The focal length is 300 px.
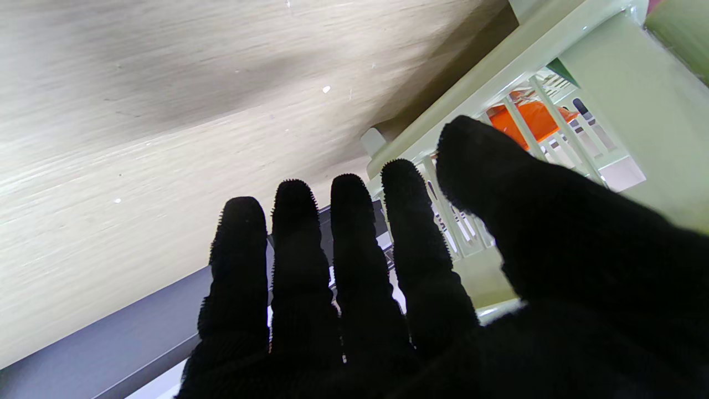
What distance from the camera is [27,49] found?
9.4cm

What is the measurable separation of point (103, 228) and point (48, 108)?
13.2 cm

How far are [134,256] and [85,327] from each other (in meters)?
0.268

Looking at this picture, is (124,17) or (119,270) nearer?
(124,17)

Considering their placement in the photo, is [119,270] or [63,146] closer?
[63,146]

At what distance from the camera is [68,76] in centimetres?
10.9

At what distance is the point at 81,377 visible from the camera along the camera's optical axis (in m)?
0.423

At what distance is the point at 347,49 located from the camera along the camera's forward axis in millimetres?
181

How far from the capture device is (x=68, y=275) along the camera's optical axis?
0.836ft

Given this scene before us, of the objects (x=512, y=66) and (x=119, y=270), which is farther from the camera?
(x=119, y=270)

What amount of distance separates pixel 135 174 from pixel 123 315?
402 mm

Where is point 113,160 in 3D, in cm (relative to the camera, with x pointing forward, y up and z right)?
(16.0, 1.9, -13.1)

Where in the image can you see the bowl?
[525, 116]

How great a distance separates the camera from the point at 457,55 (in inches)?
10.81

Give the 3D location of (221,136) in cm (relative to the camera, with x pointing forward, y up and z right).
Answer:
(19.3, 3.9, -8.8)

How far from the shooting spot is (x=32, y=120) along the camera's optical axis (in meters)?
0.116

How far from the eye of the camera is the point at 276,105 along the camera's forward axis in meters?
0.194

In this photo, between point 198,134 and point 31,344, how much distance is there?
42.4 cm
